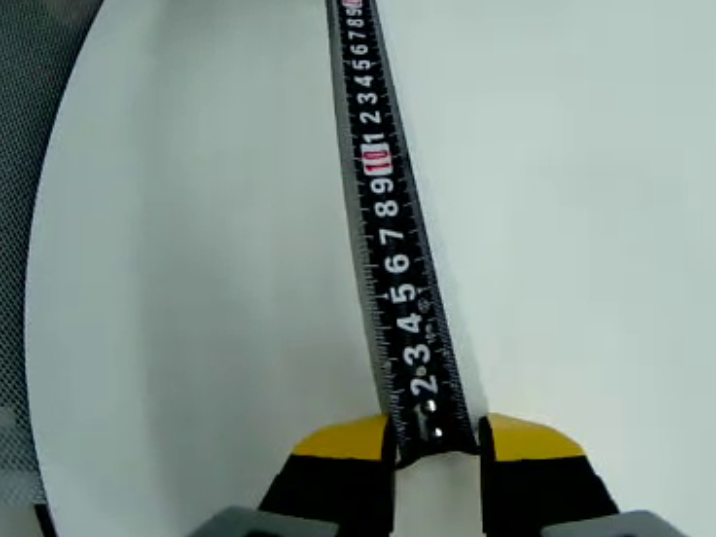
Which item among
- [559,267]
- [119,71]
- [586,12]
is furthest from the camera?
[119,71]

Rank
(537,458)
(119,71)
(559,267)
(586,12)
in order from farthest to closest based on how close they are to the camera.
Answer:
1. (119,71)
2. (586,12)
3. (559,267)
4. (537,458)

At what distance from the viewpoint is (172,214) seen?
0.170m

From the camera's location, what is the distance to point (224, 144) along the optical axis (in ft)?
0.574

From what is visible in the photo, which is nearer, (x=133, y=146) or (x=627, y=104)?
(x=627, y=104)

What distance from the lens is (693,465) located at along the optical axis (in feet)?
0.346

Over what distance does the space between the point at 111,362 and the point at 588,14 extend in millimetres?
292

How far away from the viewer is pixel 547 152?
147 millimetres

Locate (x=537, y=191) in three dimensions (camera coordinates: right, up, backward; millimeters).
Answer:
(68, 29, -144)

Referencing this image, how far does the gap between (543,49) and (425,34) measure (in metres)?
0.059

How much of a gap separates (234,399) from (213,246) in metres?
0.061

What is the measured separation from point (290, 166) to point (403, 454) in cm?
11.7

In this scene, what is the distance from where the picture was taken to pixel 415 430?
113 millimetres

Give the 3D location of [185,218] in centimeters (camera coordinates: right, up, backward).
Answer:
(-7.6, 1.9, -16.8)

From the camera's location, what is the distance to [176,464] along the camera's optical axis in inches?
5.61

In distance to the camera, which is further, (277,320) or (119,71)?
(119,71)

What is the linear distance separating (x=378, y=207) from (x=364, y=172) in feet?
0.049

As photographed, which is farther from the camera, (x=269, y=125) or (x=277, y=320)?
(x=269, y=125)

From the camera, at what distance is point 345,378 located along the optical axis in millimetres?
140

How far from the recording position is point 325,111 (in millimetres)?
170

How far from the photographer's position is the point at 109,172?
7.32 inches

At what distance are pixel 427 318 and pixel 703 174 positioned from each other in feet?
0.465

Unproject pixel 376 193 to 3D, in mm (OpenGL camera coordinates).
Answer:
(6, 26, -140)
